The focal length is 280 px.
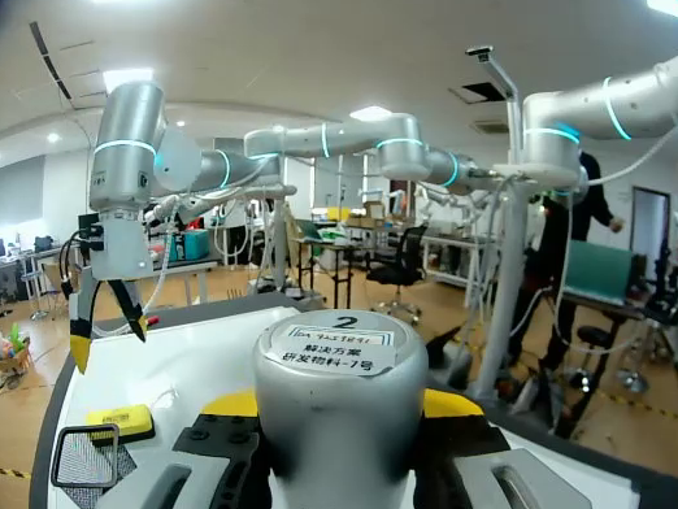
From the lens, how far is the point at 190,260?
1.476 m

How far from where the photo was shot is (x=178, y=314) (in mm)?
664

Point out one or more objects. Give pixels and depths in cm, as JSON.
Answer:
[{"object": "probe", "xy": [338, 394], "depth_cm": 5.7}]

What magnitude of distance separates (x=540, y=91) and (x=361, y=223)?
11.307 ft

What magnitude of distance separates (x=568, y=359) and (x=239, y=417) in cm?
238.3

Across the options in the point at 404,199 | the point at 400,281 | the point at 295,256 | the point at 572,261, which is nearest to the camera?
the point at 572,261

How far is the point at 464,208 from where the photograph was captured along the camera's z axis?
3.492 metres

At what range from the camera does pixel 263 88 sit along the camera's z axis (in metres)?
3.079

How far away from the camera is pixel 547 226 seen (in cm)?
78.1

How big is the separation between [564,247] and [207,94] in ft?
13.321

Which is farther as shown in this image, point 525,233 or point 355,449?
point 525,233

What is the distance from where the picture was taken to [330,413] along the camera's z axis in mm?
57

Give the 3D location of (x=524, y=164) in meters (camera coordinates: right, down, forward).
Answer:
(0.353, -0.181, 0.423)

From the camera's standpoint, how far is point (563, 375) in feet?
4.430

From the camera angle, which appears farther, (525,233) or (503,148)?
(503,148)

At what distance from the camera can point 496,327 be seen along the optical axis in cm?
91.6

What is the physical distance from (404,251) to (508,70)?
227.1 cm

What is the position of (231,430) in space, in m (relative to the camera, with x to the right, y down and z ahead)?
(-0.034, 0.054, 0.068)
